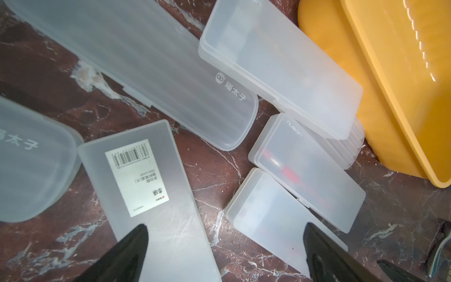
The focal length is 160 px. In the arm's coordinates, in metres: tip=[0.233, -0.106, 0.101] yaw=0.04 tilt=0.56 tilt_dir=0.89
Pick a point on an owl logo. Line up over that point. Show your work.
Owl logo: at (220, 78)
Where the gripper would land: (194, 183)
Offset right in the picture ≈ 0.025 m
Offset up in the picture ≈ 0.107 m
Picture right, in the arm's axes = (cos(yaw), sin(yaw)) = (cos(0.04), sin(0.04)) = (0.999, 0.040)
Picture up, in the arm's axes = (-sin(yaw), cos(yaw)) = (-0.040, 0.999)
Move = offset right * picture right + offset up * picture up = 0.025 * (0.999, 0.040) + 0.107 * (-0.040, 0.999) = (0.021, 0.108) m
Target = tip + move = (0.233, -0.106) + (0.021, 0.108) = (0.254, 0.002) m
Distance to move = sqrt(0.021^2 + 0.108^2) = 0.110 m
Lined up before moving (within 0.02 m)? 0.110 >= 0.02, so no
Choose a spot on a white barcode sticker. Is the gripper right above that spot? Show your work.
White barcode sticker: at (146, 195)
Where the gripper would land: (194, 183)
Offset right in the picture ≈ -0.047 m
Offset up in the picture ≈ 0.004 m
Picture right, in the arm's axes = (cos(yaw), sin(yaw)) = (cos(0.04), sin(0.04)) = (0.999, 0.040)
Picture up, in the arm's axes = (-sin(yaw), cos(yaw)) = (-0.040, 0.999)
Move = offset right * picture right + offset up * picture up = -0.047 * (0.999, 0.040) + 0.004 * (-0.040, 0.999) = (-0.047, 0.002) m
Target = tip + move = (0.233, -0.106) + (-0.047, 0.002) = (0.186, -0.104) m
Distance to move = sqrt((-0.047)^2 + 0.002^2) = 0.047 m
Lined up (within 0.02 m)? 0.047 >= 0.02, so no
